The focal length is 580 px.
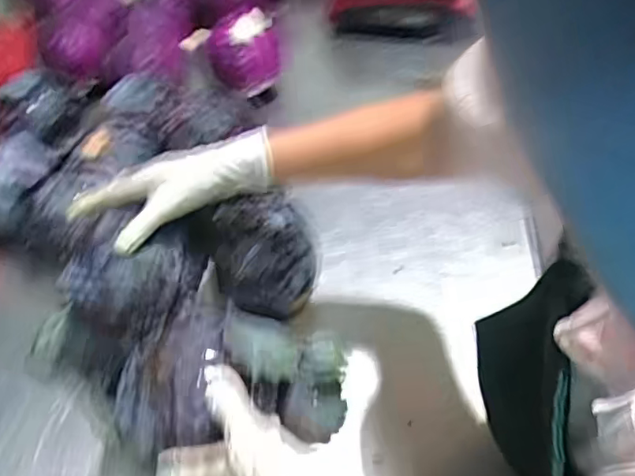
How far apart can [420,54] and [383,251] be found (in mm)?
501

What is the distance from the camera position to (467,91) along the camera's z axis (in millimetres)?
401

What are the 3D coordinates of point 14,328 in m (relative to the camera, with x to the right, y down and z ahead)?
(-0.363, 0.108, 0.678)

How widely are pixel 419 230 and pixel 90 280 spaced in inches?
16.47

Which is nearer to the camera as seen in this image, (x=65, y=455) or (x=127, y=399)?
(x=127, y=399)

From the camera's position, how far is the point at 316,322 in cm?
65.0

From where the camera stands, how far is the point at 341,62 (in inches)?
40.75

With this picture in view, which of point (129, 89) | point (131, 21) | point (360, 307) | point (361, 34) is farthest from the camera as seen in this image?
point (361, 34)

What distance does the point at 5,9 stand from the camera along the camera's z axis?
3.303ft

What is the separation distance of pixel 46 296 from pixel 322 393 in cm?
36.2

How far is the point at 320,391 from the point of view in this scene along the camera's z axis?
551 millimetres

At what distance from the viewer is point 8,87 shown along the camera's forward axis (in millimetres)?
734

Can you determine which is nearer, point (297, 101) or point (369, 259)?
point (369, 259)

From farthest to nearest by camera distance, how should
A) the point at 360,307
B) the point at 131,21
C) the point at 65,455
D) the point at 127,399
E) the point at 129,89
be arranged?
the point at 131,21
the point at 129,89
the point at 360,307
the point at 65,455
the point at 127,399

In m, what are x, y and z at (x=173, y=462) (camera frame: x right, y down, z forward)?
(-0.120, 0.188, 0.479)

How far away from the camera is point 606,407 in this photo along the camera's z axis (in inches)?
10.90

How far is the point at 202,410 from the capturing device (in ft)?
1.496

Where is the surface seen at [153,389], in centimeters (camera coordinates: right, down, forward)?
(-13.4, 12.4, 46.6)

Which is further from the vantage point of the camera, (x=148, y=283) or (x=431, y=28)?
(x=431, y=28)

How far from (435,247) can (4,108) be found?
59.5cm

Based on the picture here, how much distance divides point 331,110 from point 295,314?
60.9 cm

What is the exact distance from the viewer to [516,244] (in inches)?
29.25

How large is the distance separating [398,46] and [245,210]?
55.6cm
